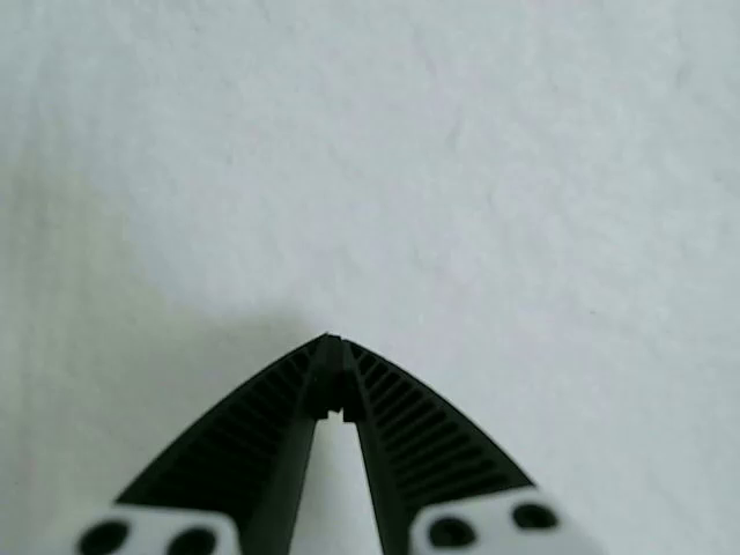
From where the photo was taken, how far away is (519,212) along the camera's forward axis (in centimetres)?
14.6

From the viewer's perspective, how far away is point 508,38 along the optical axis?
0.506 ft

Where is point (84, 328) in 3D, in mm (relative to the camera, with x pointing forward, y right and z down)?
(149, -81, 14)

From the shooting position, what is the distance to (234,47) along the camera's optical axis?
0.159 meters

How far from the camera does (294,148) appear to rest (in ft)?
0.504

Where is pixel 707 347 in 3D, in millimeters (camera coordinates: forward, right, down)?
(138, 89, 18)

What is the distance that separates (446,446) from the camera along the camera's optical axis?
0.091 m

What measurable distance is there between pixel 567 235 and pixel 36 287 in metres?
0.152

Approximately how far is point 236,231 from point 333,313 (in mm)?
37

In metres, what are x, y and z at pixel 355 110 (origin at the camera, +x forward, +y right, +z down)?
(0.154, -0.004, -0.049)

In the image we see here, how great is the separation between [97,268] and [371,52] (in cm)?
10.2

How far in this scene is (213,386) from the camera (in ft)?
0.474

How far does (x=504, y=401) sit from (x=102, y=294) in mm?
116

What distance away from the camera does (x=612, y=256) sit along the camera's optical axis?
0.142 meters

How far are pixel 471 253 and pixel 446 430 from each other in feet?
0.205

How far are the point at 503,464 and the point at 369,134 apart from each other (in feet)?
0.329

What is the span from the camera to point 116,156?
0.157 metres

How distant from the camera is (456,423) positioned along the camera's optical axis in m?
0.096
